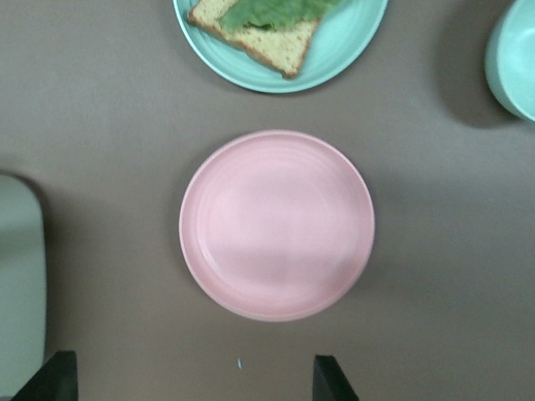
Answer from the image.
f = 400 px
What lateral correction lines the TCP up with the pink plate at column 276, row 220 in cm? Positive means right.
+6.9

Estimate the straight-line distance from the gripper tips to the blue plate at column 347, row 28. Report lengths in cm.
35.0

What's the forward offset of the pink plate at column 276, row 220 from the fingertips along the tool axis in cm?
27.0

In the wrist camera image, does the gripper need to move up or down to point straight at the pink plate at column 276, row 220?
up

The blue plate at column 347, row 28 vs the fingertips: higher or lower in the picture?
higher

